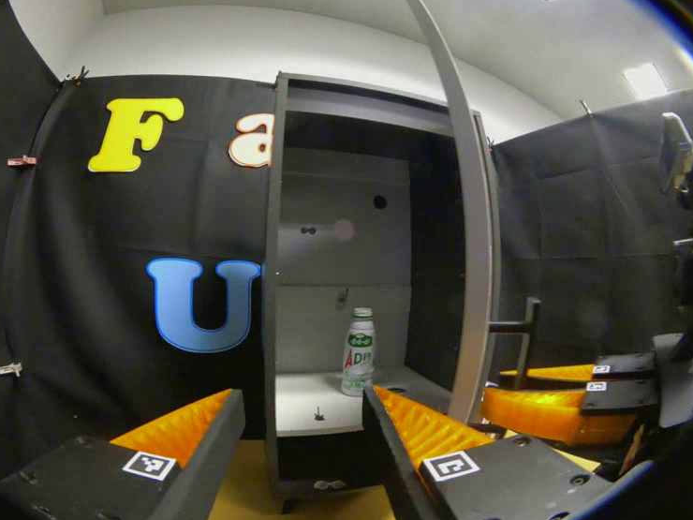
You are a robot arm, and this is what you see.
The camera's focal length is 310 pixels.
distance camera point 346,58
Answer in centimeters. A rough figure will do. 116 cm.
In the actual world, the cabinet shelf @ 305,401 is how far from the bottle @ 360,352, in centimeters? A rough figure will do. 15 cm.
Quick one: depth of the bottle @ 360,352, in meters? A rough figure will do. 0.56 m.
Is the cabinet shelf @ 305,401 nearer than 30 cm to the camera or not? No.
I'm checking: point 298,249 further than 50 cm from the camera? Yes.
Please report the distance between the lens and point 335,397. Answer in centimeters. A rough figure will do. 54 cm.
